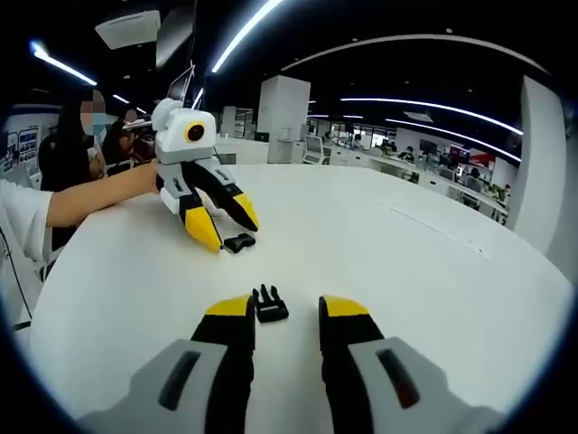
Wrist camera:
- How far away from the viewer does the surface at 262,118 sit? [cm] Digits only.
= 461.9
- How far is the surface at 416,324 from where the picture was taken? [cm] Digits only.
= 10.7
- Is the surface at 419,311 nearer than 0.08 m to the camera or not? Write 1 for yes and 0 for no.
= 0
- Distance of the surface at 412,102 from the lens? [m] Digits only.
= 3.357
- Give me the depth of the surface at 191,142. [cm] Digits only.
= 21.3
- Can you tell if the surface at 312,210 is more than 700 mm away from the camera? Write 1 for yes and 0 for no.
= 0
